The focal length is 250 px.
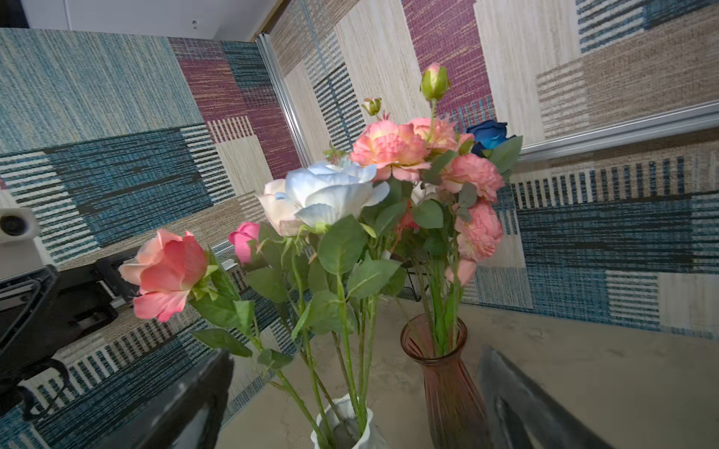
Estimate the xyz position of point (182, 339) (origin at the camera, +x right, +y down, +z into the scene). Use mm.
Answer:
(-456, 293, 666)

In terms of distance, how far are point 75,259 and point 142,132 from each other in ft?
1.01

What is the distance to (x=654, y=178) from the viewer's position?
1.425 ft

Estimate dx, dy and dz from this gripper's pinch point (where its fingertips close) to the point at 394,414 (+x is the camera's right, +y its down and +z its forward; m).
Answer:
(0.082, 0.322, 0.424)

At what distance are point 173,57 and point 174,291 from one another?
751 mm

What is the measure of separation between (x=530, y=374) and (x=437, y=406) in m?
0.24

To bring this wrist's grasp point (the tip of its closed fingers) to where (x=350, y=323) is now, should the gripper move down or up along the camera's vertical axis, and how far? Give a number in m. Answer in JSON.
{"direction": "down", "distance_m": 0.054}

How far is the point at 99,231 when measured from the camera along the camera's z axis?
1.856 ft

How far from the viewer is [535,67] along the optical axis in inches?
18.36

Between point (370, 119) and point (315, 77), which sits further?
point (315, 77)

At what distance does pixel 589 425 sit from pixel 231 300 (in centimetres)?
55.5

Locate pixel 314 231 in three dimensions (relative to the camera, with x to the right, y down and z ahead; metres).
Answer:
(-0.034, 0.008, 0.207)

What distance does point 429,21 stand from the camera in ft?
1.76

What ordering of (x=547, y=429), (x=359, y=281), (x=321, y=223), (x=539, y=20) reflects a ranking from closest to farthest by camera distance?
(x=547, y=429) < (x=321, y=223) < (x=359, y=281) < (x=539, y=20)

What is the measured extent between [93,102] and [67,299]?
0.54 metres

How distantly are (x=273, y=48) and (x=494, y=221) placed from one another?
0.90 m

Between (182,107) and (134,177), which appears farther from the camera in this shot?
(182,107)

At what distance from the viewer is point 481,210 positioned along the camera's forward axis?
1.028 feet

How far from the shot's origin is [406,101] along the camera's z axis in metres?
0.64

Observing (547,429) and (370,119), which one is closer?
(547,429)

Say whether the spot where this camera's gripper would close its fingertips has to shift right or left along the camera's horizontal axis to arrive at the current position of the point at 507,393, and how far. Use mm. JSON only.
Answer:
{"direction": "right", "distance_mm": 48}

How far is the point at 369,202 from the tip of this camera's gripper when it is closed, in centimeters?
12.9

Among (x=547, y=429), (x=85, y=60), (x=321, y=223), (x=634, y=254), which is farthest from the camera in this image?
(x=85, y=60)

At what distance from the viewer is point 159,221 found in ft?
2.12

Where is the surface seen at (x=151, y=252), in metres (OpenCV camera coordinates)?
(-0.171, 0.025, 0.212)

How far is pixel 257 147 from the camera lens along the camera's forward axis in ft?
2.75

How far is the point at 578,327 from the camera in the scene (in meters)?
0.55
